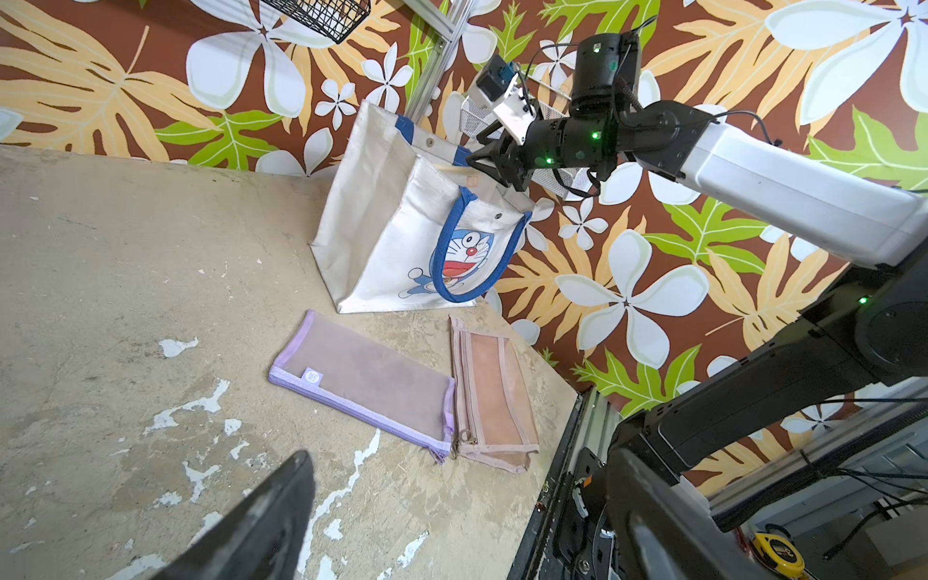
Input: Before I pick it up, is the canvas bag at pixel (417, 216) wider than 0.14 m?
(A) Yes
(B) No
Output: (A)
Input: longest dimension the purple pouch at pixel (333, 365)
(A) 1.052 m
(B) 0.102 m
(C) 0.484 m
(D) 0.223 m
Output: (D)
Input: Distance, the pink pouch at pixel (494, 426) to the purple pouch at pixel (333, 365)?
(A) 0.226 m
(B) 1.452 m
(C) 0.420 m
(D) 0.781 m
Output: (A)
